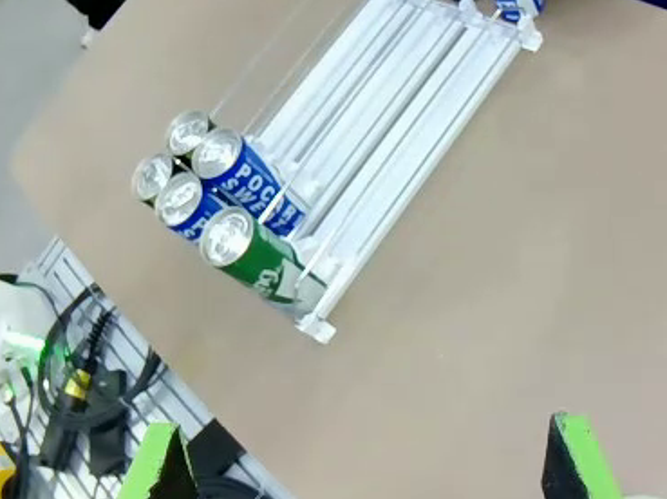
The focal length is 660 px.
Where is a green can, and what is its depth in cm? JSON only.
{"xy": [239, 244], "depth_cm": 50.8}
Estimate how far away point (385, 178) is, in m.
0.646
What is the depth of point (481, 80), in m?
0.649
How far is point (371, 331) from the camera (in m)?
0.593
